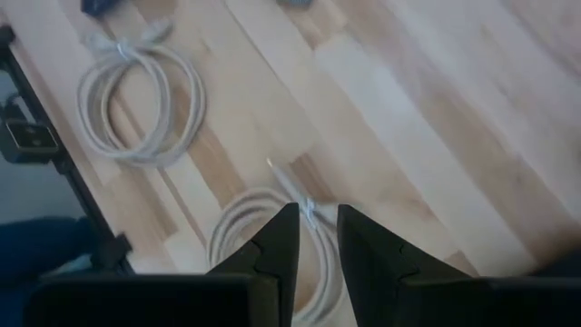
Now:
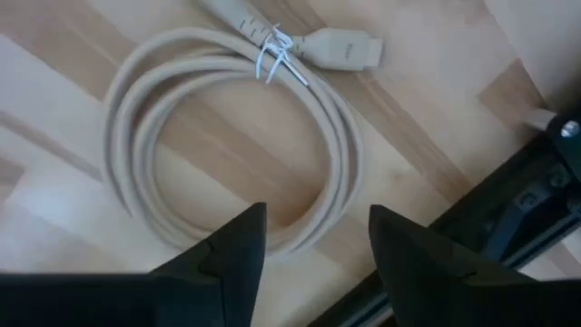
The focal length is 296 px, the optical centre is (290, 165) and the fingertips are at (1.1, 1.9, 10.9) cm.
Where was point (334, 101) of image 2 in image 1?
[330, 241]
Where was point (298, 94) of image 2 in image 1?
[313, 239]
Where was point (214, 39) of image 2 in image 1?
[277, 197]
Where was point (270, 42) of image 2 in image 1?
[304, 206]
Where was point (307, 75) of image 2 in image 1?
[317, 225]
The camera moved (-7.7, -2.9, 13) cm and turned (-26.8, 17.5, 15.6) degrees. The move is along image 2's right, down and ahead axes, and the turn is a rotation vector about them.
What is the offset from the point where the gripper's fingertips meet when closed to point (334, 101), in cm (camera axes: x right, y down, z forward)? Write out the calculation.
Match in image 1: (330, 241)
Lens distortion: small
With the camera's turn undone = (330, 241) rotated by (26.8, -17.5, -15.6) degrees = (238, 100)
Shift in x = 238 − 334 = -96 px
Pixels from centre = 238 − 290 = -52 px
Depth = (focal length × move right − pixels from centre × move ahead) / shift = (296 × (-7.7) − (-52) × 13) / (-96) = (-2279.2 − (-676)) / (-96) = -1603.2 / (-96) = 16.7 cm
Right of the camera = (x − centre x) × depth / focal length = (334 − 290) × 16.7 / 296 = 2.5 cm
Down from the camera = (y − centre y) × depth / focal length = (101 − 165) × 16.7 / 296 = -3.6 cm
From the fingertips = (right, down, depth) − fingertips = (2.5, -3.6, 16.7) − (1.1, 1.9, 10.9) = (1.4, -5.5, 5.8) cm
Between the fingers? no
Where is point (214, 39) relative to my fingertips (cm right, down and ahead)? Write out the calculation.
Match in image 1: (277, 197)
Lens distortion: small
With the camera's turn undone = (277, 197) rotated by (26.8, -17.5, -15.6) degrees = (168, 68)
Shift in x = 168 − 214 = -46 px
Pixels from centre = 168 − 290 = -122 px
Depth = (focal length × move right − pixels from centre × move ahead) / shift = (296 × (-7.7) − (-122) × 13) / (-46) = (-2279.2 − (-1586)) / (-46) = -693.2 / (-46) = 15.1 cm
Right of the camera = (x − centre x) × depth / focal length = (214 − 290) × 15.1 / 296 = -3.9 cm
Down from the camera = (y − centre y) × depth / focal length = (39 − 165) × 15.1 / 296 = -6.4 cm
From the fingertips = (right, down, depth) − fingertips = (-3.9, -6.4, 15.1) − (1.1, 1.9, 10.9) = (-5.0, -8.3, 4.2) cm
Between the fingers? no
